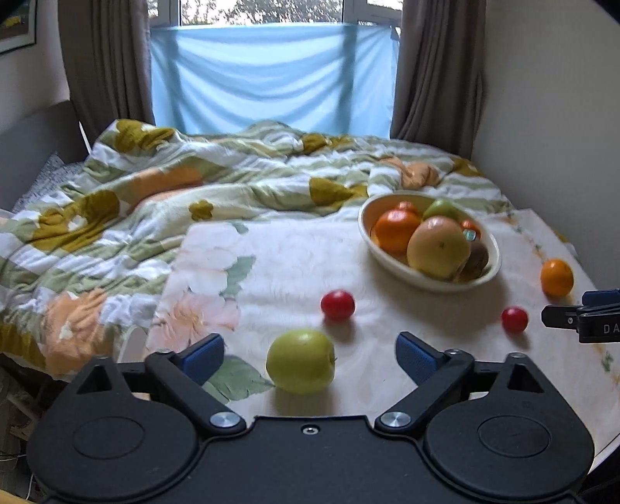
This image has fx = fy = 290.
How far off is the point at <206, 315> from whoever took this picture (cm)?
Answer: 26.9 cm
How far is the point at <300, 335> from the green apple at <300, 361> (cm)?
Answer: 2.0 cm
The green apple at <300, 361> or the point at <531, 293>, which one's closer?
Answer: The green apple at <300, 361>
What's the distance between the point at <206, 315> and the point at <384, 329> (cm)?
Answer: 17.3 cm
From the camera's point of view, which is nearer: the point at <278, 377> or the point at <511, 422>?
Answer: The point at <511, 422>
